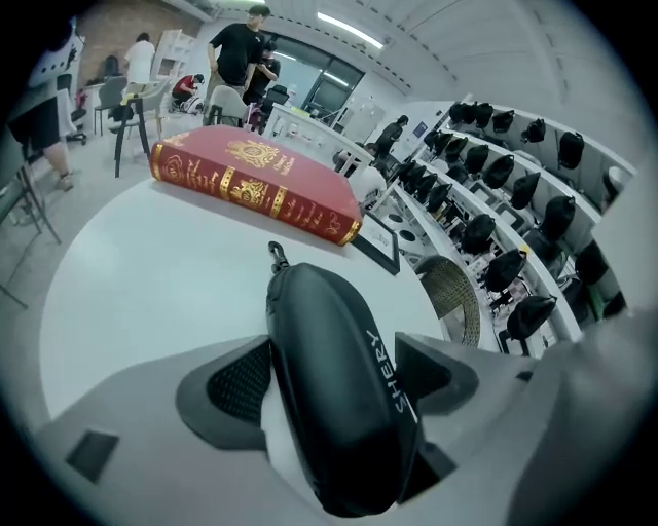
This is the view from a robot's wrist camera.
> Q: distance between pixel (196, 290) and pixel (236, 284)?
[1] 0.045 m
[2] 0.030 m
2
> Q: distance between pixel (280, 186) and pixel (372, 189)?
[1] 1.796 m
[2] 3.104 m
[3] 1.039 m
1
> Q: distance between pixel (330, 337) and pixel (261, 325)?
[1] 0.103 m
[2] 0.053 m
2
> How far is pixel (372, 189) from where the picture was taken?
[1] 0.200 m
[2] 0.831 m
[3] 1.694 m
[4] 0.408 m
3
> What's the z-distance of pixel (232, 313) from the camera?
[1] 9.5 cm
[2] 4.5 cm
1
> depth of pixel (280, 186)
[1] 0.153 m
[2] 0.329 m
1
